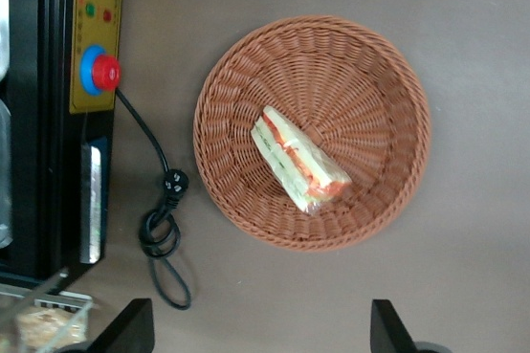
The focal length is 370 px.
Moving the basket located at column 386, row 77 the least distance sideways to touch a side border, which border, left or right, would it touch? right
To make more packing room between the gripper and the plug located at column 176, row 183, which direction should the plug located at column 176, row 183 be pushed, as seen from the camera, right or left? left
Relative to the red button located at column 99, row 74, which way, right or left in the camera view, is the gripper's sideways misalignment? right
